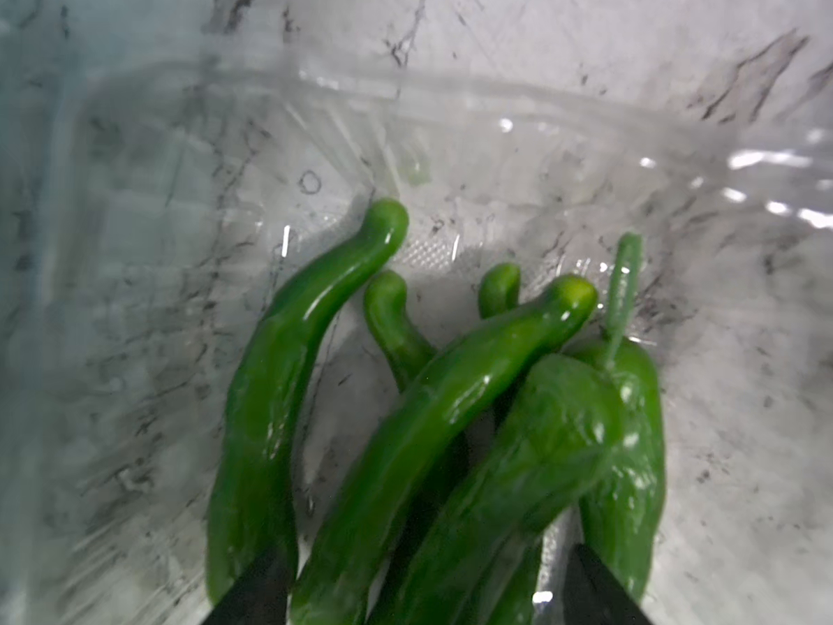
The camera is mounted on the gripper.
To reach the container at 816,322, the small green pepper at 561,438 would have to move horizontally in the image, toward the right.
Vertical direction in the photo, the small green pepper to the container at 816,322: up.
